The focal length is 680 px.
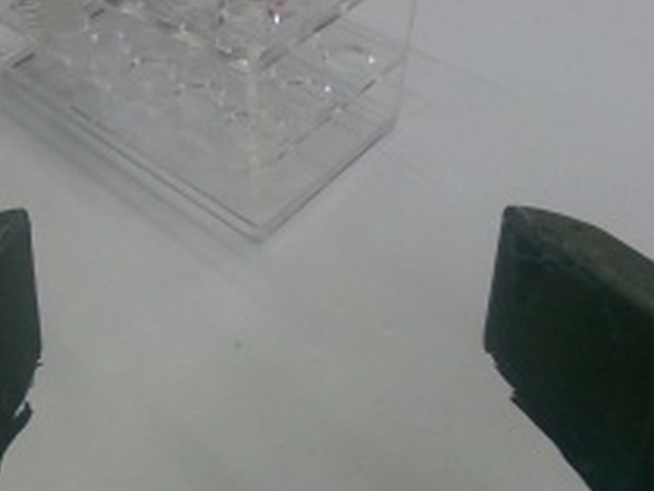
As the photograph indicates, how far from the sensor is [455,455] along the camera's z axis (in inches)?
7.39

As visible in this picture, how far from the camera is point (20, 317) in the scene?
89 mm

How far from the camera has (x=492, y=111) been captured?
0.282m

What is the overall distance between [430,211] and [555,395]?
0.154 meters

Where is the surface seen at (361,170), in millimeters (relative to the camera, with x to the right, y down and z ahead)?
(12, -27, 256)

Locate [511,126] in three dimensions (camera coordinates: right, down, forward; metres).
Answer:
(0.069, -0.045, 0.276)

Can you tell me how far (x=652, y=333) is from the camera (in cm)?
8.0

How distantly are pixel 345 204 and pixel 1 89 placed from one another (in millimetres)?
159

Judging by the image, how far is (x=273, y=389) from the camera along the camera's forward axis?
19.6cm

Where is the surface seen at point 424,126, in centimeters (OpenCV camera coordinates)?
(3.6, -4.6, 27.4)

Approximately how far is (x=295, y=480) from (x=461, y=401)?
0.171ft

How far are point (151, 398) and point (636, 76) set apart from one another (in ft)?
0.768

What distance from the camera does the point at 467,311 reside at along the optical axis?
219mm

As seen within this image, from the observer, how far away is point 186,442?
18.3 cm

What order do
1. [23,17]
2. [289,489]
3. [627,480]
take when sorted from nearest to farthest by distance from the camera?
[627,480] → [289,489] → [23,17]

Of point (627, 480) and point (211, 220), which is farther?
point (211, 220)

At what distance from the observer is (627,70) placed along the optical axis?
0.989ft

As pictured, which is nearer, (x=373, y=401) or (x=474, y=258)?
(x=373, y=401)

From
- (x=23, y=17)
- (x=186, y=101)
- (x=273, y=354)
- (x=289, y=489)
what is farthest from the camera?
(x=23, y=17)

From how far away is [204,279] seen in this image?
0.219 m

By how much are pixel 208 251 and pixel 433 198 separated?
0.268 feet

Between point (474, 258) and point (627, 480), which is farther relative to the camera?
point (474, 258)

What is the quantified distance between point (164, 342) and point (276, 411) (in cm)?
4.1
